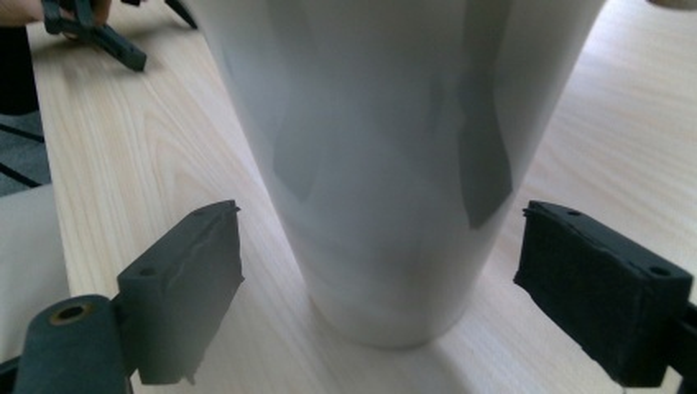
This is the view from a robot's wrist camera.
> Which one is more distant from the lens: the point at (155, 229) or the point at (411, 46)?
1) the point at (155, 229) 2) the point at (411, 46)
1
> Which lies at a shorter distance from the camera: the point at (53, 50) or the point at (224, 148)?
1) the point at (53, 50) 2) the point at (224, 148)
2
> What distance separates the point at (332, 283) from the camera?
1) 2.8 in 2) 4.9 in
2
> Depth to the point at (535, 324), please.
1) 6.0 in 2) 3.8 in 3) 2.4 in
1
> Does the point at (337, 66) lie beyond 1 in of the camera?
1) No 2) Yes
2
